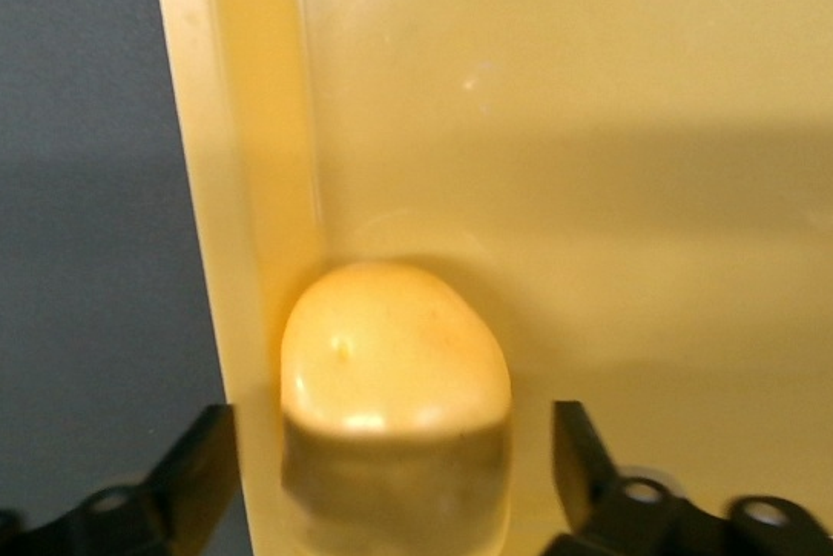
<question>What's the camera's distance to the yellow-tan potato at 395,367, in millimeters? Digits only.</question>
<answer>143</answer>
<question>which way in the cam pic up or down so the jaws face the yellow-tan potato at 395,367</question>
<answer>up</answer>
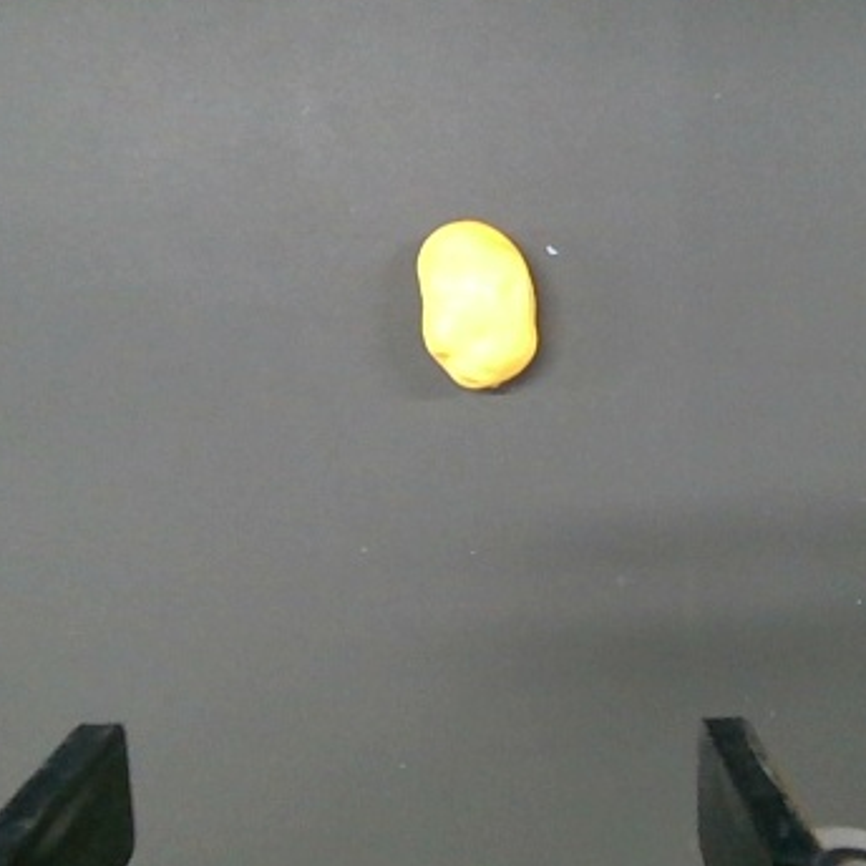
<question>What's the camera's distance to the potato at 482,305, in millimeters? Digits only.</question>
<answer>532</answer>
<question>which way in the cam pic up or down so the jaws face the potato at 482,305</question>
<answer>up</answer>
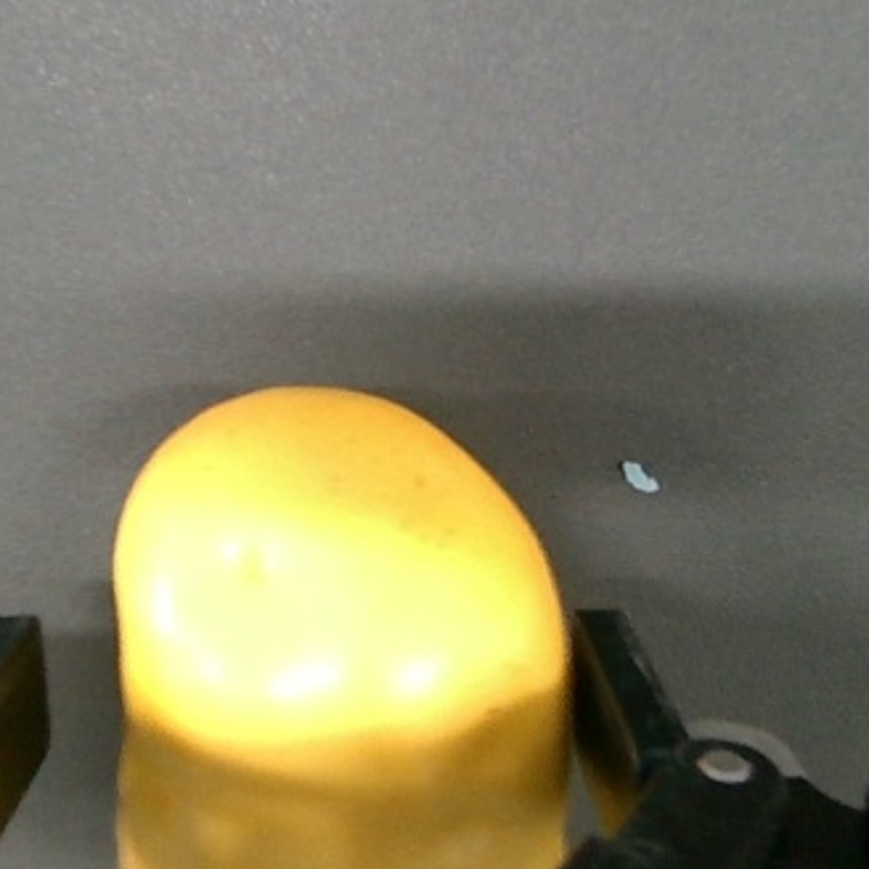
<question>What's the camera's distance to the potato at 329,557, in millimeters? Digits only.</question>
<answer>124</answer>
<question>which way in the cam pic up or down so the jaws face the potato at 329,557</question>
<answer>up</answer>
